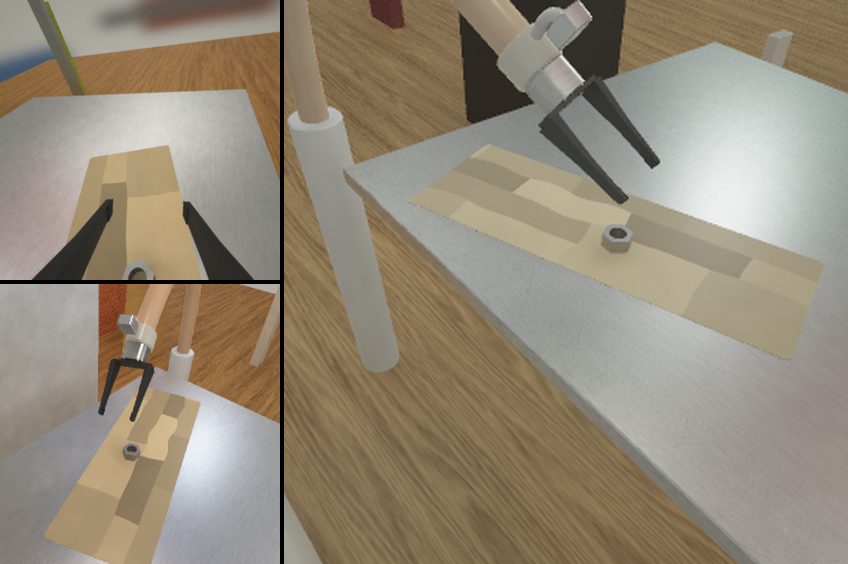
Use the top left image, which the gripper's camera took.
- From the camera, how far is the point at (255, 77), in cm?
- That's 196.8 cm.
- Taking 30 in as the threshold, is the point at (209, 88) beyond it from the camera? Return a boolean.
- True
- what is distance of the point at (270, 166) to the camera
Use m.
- Approximately 0.319 m.
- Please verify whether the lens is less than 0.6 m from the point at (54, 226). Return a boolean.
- True
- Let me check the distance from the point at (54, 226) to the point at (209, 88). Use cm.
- It's about 208.1 cm.
